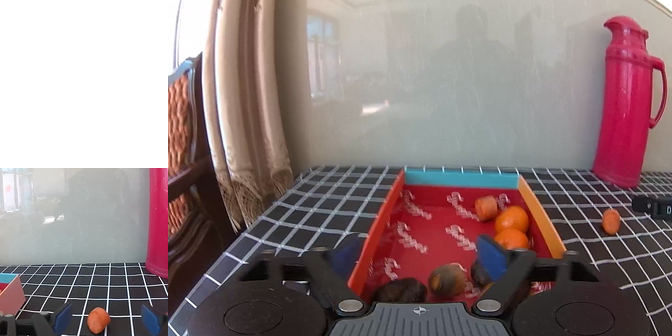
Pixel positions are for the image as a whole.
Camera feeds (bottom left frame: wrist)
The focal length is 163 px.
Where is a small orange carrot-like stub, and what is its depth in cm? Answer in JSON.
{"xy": [99, 320], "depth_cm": 21.4}
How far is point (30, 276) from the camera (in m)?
0.379
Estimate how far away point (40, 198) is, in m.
0.406
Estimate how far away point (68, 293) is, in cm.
31.1
